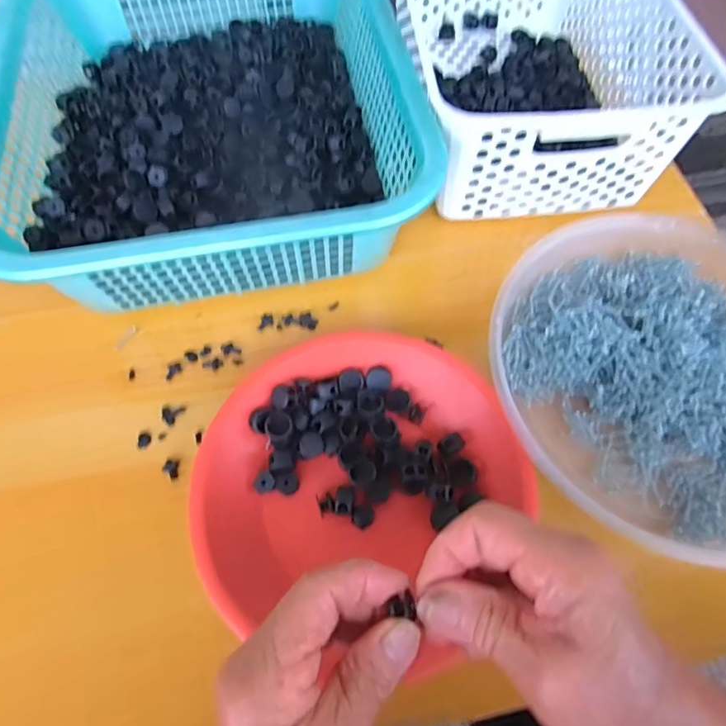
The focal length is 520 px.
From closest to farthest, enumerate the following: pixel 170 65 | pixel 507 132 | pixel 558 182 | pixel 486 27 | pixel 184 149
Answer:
pixel 507 132 < pixel 558 182 < pixel 184 149 < pixel 170 65 < pixel 486 27

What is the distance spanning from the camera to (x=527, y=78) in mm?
477

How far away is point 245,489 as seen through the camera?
0.320 meters

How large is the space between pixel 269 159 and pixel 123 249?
0.176m

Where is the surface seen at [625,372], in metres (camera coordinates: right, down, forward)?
(0.172, 0.005, 0.335)

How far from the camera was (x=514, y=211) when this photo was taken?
40.9cm

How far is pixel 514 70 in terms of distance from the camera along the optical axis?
0.485 metres

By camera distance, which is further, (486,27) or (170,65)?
(486,27)

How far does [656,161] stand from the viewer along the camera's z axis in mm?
369

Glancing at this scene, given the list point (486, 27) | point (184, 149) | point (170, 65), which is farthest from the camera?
point (486, 27)

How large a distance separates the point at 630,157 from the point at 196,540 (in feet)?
1.256

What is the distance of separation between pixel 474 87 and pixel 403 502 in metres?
0.384

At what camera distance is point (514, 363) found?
34.7 centimetres

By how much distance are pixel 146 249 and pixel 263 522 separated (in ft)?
0.565

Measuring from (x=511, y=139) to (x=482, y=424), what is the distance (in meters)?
0.189

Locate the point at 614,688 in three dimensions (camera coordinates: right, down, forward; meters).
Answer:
(0.084, 0.108, 0.177)

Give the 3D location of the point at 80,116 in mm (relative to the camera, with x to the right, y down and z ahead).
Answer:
(-229, -200, 416)

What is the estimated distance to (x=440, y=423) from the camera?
34.6cm

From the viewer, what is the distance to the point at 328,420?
0.334 m

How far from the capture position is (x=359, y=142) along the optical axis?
42.5cm

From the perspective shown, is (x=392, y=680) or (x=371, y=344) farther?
(x=371, y=344)

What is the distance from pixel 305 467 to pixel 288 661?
15.1cm

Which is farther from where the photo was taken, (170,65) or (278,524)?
(170,65)
